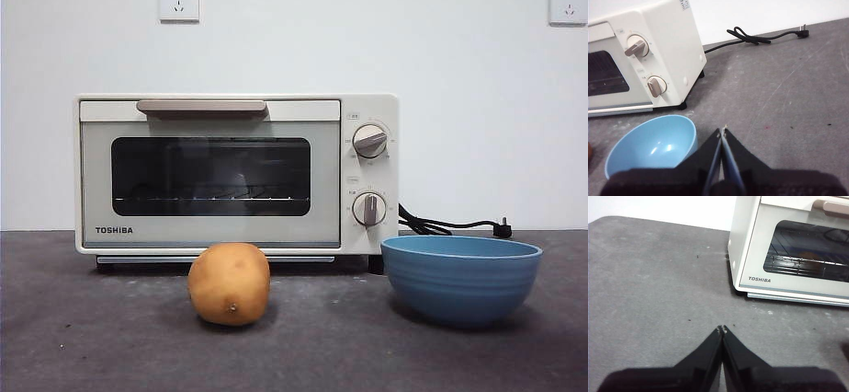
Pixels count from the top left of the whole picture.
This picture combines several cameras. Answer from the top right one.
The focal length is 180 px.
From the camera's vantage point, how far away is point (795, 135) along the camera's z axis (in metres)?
0.272

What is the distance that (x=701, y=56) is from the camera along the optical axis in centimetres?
49.2

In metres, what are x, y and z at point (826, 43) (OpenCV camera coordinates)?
(0.288, -0.149, 0.510)

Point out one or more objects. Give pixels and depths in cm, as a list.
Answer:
- cream TOSHIBA oven (645, 60): 31.8 cm
- blue bowl (653, 148): 29.6 cm

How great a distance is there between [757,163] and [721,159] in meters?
0.044

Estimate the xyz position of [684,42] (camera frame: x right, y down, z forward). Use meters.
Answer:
(-0.081, -0.119, 0.398)

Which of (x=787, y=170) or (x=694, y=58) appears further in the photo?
(x=694, y=58)

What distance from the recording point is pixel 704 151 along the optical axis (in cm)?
9.4

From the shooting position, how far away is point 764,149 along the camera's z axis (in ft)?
0.862

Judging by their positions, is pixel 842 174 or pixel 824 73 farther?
pixel 824 73

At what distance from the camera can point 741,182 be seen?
0.236 feet

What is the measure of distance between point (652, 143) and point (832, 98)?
0.310 metres

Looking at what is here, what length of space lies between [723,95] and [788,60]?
204 millimetres

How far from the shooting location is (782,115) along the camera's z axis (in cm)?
31.3

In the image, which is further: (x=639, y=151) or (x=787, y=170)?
(x=639, y=151)

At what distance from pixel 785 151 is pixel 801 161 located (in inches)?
0.96

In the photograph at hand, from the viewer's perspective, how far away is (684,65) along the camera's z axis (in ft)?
1.274

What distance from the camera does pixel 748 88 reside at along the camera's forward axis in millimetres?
411
